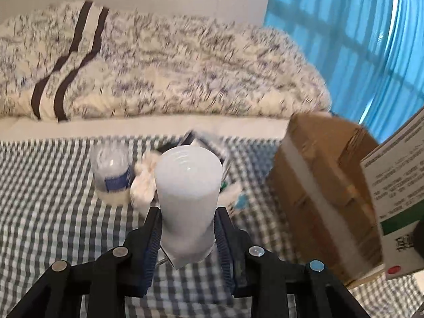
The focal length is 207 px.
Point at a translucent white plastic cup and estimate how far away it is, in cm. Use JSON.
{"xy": [187, 196], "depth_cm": 8.8}
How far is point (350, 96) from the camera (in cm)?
156.4
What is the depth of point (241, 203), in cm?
31.9
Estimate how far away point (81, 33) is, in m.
0.63
